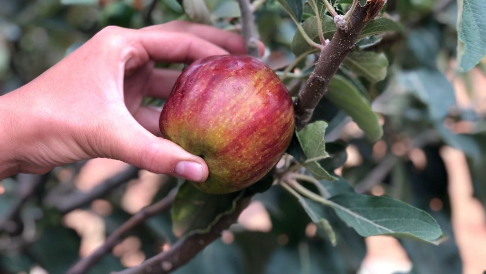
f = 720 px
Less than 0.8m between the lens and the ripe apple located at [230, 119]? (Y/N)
Y
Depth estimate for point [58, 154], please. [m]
0.449m
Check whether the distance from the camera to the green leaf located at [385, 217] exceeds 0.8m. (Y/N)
N
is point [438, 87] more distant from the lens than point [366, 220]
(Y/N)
Y
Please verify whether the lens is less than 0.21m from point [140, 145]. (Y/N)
N
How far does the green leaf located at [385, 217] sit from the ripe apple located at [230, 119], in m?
0.120m
